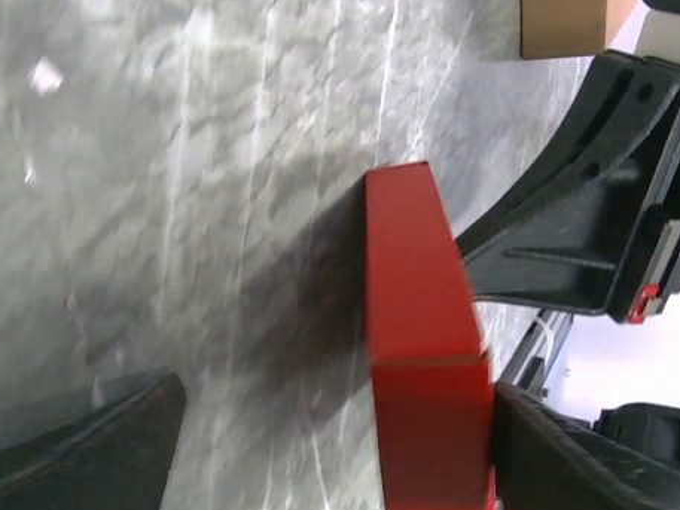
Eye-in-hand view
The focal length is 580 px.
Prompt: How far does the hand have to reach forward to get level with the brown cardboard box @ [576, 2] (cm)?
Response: Around 29 centimeters forward.

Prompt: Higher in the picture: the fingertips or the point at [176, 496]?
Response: In the picture, the fingertips appear higher than the point at [176, 496].

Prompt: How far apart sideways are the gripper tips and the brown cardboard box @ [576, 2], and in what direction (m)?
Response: Probably 0.13 meters to the right.

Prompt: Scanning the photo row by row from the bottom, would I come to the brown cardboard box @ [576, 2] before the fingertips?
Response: No.

